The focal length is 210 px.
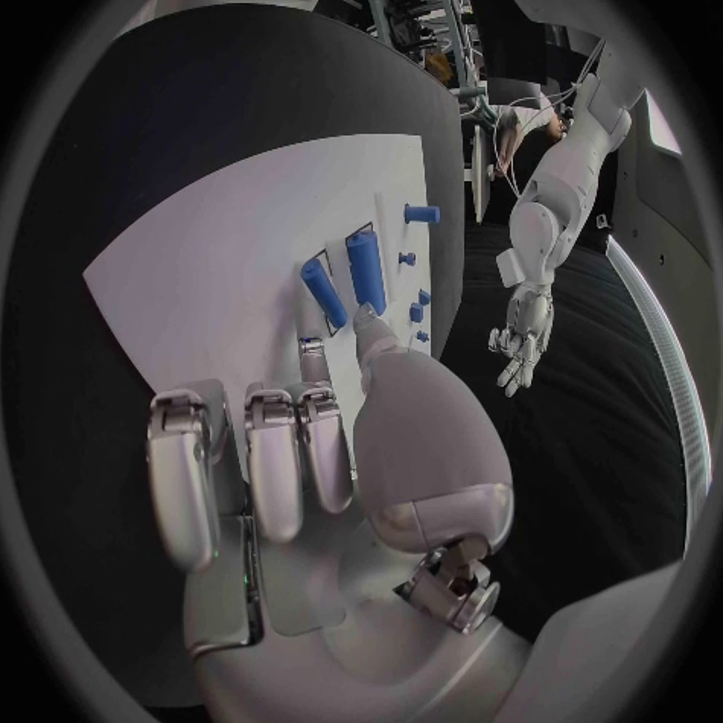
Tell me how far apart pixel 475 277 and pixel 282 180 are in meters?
1.762

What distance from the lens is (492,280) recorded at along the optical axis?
143.2 cm

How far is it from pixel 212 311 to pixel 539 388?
4.170 feet

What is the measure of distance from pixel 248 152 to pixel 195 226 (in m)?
0.050

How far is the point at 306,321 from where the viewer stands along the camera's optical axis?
0.157 meters

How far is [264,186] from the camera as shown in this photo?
103mm

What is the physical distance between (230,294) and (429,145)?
0.393 meters

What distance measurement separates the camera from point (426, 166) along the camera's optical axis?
0.285m

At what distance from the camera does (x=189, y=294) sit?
0.084 meters

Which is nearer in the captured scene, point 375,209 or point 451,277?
point 375,209

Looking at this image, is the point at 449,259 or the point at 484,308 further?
the point at 484,308

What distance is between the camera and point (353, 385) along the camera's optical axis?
22.6 centimetres

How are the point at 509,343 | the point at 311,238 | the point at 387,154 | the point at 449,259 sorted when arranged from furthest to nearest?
the point at 449,259, the point at 509,343, the point at 387,154, the point at 311,238

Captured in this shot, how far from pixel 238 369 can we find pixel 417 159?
329 millimetres

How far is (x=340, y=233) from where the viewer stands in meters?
0.164

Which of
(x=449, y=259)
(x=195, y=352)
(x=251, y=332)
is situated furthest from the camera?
(x=449, y=259)

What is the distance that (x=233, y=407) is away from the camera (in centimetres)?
11.8

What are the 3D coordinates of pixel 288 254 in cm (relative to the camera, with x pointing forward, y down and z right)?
(13.0, -6.0, -5.1)

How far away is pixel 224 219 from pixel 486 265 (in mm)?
2031

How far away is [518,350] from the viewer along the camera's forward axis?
0.317 m

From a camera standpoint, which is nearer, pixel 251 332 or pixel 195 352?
pixel 195 352

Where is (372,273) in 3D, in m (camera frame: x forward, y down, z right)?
(0.162, -0.058, 0.009)

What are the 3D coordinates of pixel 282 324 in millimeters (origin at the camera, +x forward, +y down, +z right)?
(139, -21, -57)
